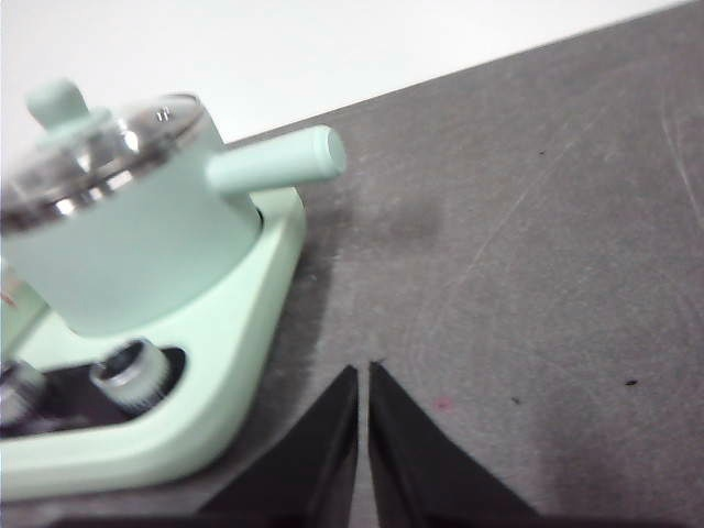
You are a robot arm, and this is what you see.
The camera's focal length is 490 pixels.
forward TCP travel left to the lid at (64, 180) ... 15.9 centimetres
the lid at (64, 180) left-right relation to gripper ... Left
